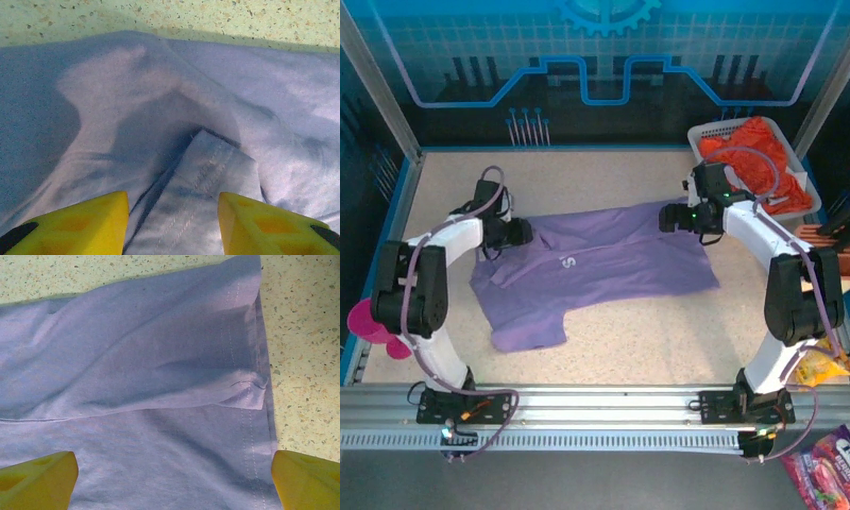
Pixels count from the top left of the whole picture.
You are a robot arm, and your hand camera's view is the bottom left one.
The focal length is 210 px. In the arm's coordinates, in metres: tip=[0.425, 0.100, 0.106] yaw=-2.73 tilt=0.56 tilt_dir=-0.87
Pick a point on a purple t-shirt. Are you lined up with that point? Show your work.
Purple t-shirt: pixel (160, 361)
Spot straight below the gripper: (191, 431)
Offset right in the picture ≈ -0.028 m
Offset up in the picture ≈ 0.063 m
Picture right, in the arm's axes = (cos(yaw), sin(yaw)) = (cos(-2.73), sin(-2.73)) = (-0.916, -0.400)
Picture up, in the arm's axes = (-sin(yaw), cos(yaw)) = (0.400, -0.916)
Move = offset right × picture right + offset up × picture up = -0.028 × (-0.916, -0.400) + 0.063 × (0.400, -0.916) = (0.051, -0.047) m
Target = tip + move = (0.425, 0.100) + (0.051, -0.047) = (0.476, 0.053) m
Length of the move = √(0.051² + (-0.047)²) = 0.069 m
Lined up (within 0.02 m)? 0.069 ≥ 0.02, so no
